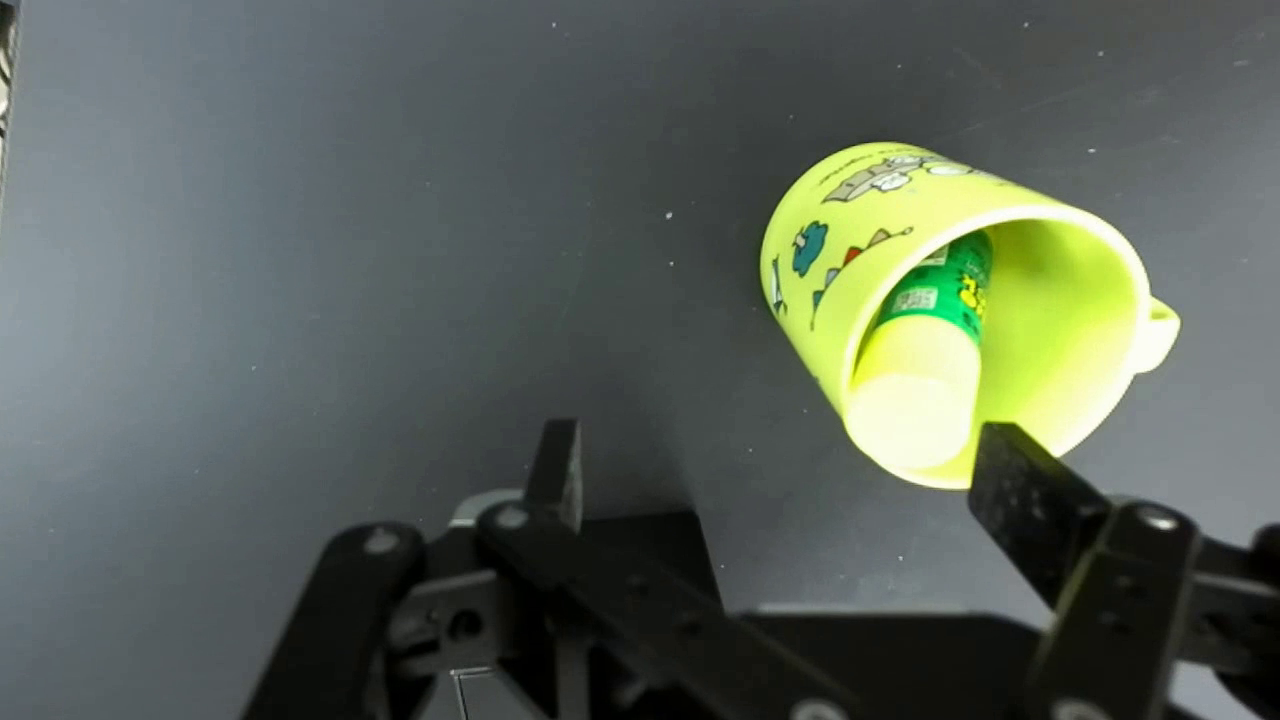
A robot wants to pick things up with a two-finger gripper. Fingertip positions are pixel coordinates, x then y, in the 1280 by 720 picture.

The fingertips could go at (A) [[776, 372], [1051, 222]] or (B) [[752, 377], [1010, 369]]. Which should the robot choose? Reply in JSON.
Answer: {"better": "B", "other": "slips"}

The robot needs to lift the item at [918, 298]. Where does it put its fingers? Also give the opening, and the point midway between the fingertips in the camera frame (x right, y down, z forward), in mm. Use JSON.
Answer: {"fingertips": [[1019, 418], [1023, 151]], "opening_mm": 90, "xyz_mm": [115, -20, 224]}

